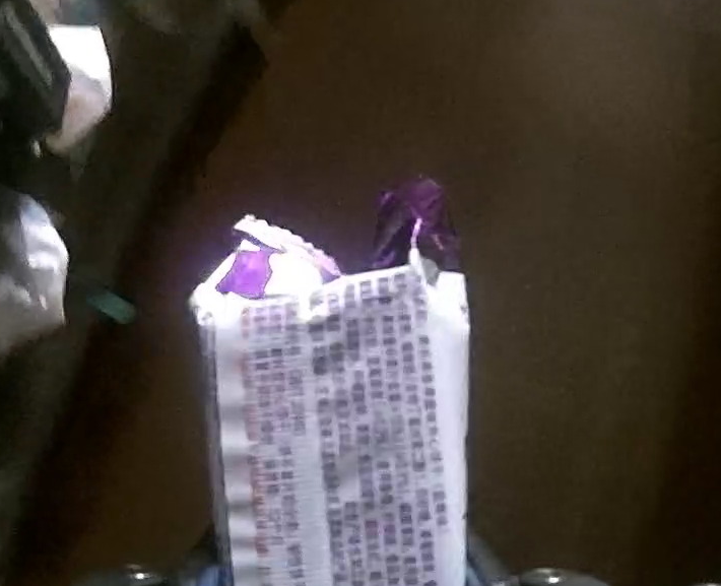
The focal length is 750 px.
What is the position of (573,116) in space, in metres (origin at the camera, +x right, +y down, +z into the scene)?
(0.189, -0.160, 0.644)

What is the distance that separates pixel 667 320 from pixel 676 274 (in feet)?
0.134

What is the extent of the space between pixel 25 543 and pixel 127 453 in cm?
13.0

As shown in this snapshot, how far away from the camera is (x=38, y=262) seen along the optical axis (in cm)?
25.2

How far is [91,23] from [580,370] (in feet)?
1.426

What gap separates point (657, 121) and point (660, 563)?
378 millimetres

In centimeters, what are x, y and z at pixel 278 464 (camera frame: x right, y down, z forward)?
(-1.2, 2.5, 10.6)

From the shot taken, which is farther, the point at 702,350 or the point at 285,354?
the point at 702,350

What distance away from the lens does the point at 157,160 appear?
0.595 meters

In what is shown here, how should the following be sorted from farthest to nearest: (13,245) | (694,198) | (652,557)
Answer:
(694,198) > (652,557) > (13,245)

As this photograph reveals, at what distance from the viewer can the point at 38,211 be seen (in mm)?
251

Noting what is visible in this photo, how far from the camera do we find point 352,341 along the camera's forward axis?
0.108m

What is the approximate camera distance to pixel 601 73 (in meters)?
0.654

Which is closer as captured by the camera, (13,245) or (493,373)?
(13,245)

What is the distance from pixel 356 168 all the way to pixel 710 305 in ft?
1.061

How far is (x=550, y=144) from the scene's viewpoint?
63.9 centimetres

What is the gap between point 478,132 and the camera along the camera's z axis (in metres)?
0.654

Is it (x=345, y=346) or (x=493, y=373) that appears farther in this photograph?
(x=493, y=373)

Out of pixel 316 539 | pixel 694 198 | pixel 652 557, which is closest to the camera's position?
pixel 316 539

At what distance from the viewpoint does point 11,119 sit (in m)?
0.211

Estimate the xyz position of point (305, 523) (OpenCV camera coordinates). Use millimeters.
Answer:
(-8, 33, 104)

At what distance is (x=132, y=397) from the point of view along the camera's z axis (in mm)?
624

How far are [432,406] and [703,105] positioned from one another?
634mm
